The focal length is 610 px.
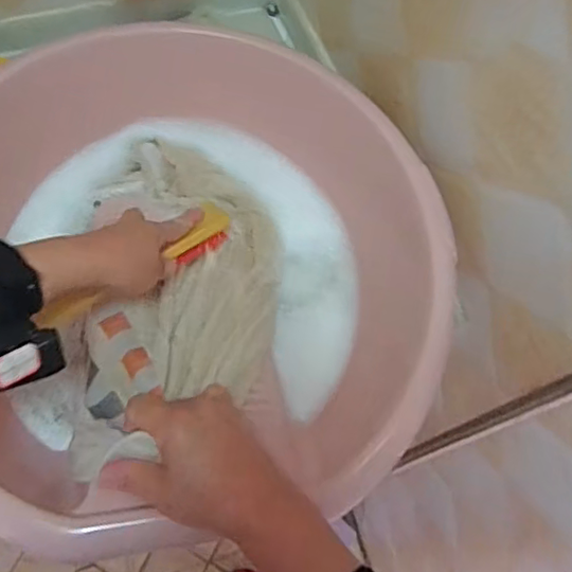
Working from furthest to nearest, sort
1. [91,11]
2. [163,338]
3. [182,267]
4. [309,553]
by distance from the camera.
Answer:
[91,11]
[182,267]
[163,338]
[309,553]

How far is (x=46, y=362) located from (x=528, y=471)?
46.4cm

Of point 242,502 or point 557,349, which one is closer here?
point 242,502

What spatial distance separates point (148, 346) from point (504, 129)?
0.336 m

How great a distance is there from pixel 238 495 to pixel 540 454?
1.083 feet

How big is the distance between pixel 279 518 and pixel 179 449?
0.072 meters

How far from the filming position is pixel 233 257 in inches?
23.59

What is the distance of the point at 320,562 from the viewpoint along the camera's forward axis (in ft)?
1.238

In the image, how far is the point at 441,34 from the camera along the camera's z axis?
0.524 m

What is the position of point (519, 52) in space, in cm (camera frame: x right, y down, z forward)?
(17.2, -17.5, 44.3)

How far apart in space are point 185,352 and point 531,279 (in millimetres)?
292

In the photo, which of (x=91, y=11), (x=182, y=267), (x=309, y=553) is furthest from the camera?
(x=91, y=11)

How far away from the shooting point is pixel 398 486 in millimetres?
979

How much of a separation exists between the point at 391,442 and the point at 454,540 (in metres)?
0.464

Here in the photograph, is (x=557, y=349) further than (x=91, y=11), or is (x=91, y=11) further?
(x=91, y=11)

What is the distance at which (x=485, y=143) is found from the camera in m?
0.512

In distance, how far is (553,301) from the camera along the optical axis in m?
0.518

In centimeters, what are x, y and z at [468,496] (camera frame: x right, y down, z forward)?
(21.0, 23.6, 80.0)

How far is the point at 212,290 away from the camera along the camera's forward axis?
1.841ft

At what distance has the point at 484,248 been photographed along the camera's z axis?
57.2 cm

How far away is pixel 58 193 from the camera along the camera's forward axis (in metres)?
0.619

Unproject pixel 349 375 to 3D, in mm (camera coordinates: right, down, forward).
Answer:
(55, 77, 601)

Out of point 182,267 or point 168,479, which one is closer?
point 168,479
